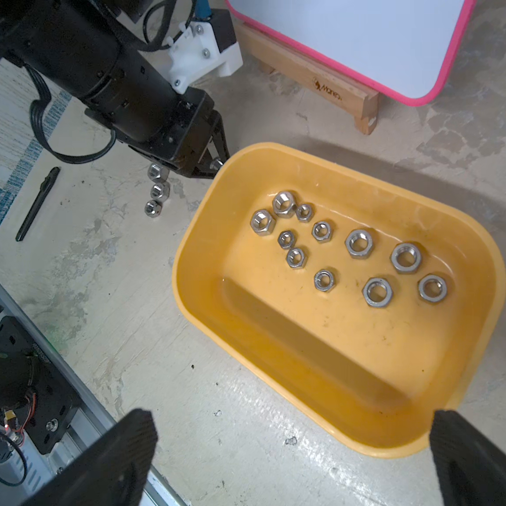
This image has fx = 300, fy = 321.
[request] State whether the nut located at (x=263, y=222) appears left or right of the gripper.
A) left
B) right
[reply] A)
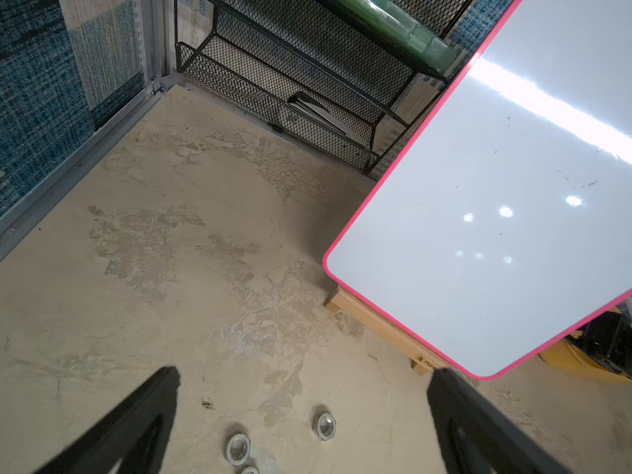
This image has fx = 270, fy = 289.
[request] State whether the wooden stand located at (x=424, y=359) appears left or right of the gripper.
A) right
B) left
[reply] A)
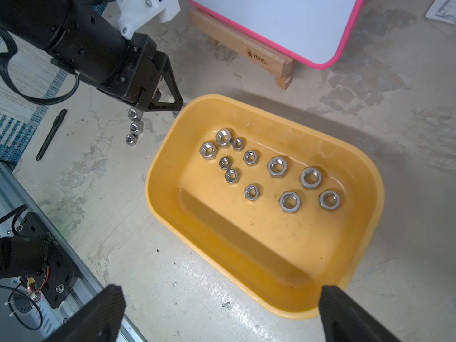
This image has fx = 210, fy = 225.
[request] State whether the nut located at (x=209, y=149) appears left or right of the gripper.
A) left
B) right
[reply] A)
